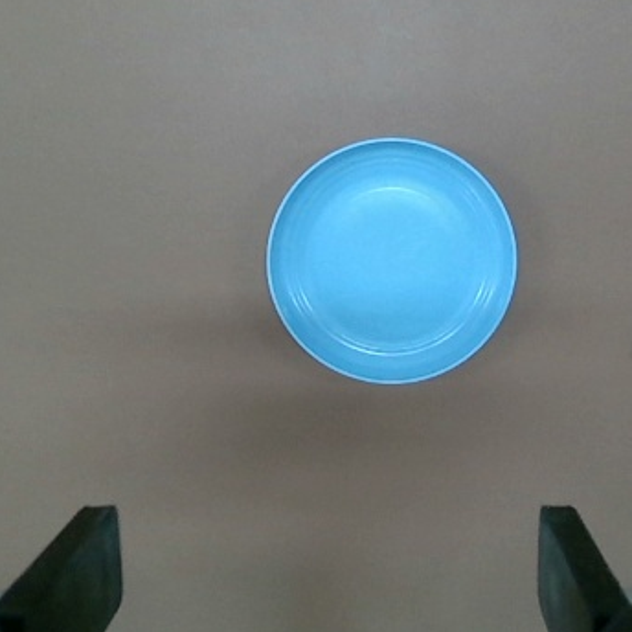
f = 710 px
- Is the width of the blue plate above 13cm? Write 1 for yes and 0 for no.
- 1
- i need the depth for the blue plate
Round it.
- 58cm.
